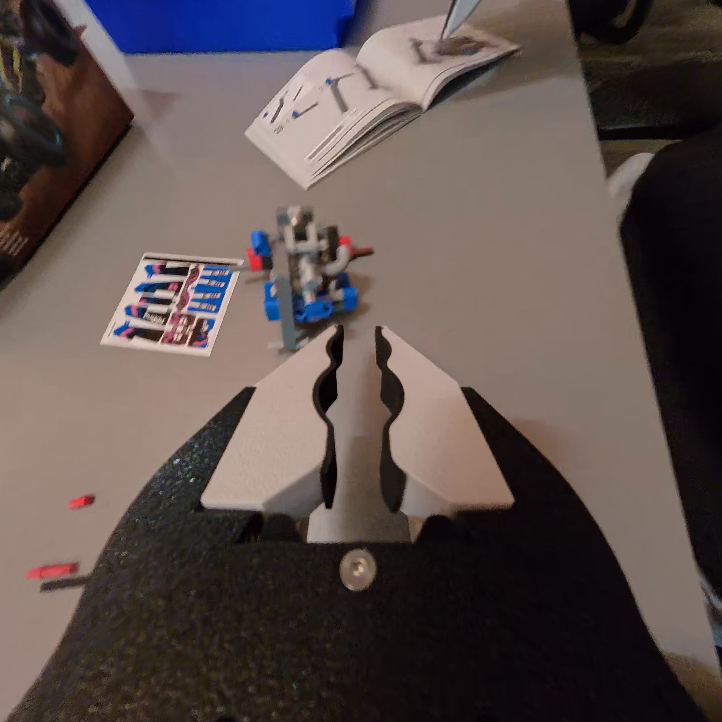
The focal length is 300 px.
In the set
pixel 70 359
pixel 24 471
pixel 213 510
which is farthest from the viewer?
pixel 70 359

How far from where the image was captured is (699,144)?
222 millimetres

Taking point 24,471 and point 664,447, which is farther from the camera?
point 24,471

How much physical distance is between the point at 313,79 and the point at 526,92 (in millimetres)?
196

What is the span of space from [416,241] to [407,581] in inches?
8.69

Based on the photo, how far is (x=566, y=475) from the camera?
16.3 centimetres

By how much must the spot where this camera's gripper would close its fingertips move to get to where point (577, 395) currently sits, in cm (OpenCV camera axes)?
(12.6, 3.4, 2.5)

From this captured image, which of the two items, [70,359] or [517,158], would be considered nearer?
[70,359]

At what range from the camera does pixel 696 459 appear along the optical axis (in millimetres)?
176

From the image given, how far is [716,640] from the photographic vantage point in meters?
0.187

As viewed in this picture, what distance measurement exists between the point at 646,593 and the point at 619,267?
0.617 ft

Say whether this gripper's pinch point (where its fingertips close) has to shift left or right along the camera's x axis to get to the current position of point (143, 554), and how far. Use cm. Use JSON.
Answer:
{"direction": "left", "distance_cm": 4.0}

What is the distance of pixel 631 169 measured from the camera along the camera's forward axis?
0.280 m

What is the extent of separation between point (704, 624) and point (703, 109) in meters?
0.430

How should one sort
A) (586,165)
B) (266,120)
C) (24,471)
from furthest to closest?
(266,120)
(586,165)
(24,471)

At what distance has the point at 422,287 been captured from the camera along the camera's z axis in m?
0.213

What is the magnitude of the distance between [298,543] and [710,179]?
32.2cm

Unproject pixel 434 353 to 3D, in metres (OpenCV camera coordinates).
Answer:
(0.047, -0.005, 0.194)

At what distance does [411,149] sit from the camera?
0.263m

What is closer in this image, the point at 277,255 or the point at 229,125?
the point at 277,255

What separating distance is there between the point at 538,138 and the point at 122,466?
393mm

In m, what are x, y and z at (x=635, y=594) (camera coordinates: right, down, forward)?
(0.129, 0.109, 0.142)

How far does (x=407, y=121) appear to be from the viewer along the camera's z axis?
0.901 feet

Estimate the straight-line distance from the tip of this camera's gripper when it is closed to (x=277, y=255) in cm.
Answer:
6.0

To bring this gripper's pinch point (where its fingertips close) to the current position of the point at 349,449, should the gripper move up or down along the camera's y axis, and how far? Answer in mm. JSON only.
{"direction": "down", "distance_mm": 66}

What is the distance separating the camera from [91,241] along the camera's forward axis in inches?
9.96

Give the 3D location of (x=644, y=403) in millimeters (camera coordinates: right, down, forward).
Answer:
(161, 24, 172)
